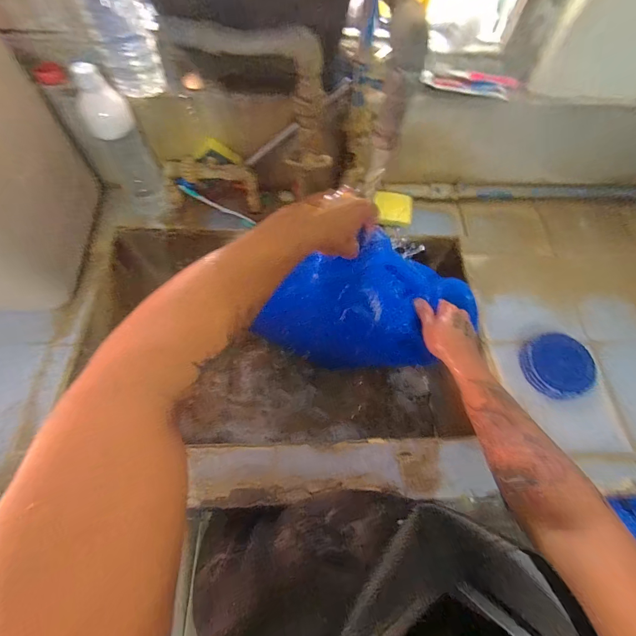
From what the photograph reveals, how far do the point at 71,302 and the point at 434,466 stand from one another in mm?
694

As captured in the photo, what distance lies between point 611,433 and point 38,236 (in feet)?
3.31

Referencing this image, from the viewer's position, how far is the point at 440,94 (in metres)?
0.60

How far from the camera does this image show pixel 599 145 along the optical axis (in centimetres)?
66.6

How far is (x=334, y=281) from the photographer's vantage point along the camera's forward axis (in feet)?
2.76

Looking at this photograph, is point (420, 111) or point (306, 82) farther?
point (420, 111)

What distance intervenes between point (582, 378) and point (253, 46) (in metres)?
0.71

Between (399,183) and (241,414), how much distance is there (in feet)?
2.16

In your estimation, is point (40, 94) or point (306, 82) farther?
point (40, 94)

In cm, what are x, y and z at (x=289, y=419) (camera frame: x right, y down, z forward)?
(-6.9, 25.1, 80.2)

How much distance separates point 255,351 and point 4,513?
708mm

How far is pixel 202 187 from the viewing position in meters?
0.68

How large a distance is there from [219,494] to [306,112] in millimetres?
585

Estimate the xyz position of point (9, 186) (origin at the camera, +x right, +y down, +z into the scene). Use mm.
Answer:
(-465, -199, 491)

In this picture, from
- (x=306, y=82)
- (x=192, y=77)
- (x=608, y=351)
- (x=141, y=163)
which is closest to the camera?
(x=306, y=82)

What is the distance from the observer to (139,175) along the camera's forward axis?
624 millimetres

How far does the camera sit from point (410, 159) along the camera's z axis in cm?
69.9

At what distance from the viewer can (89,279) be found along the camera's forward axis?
62.8 centimetres

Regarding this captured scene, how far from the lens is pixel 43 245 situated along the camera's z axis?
1.797ft

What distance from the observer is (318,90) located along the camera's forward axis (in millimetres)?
476

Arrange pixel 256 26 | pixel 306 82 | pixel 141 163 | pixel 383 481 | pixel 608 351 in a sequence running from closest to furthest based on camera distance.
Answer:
pixel 256 26 → pixel 306 82 → pixel 383 481 → pixel 141 163 → pixel 608 351

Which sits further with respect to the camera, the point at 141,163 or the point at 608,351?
the point at 608,351

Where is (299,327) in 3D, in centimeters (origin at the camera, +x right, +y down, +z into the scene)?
(-5.0, 2.6, 87.0)
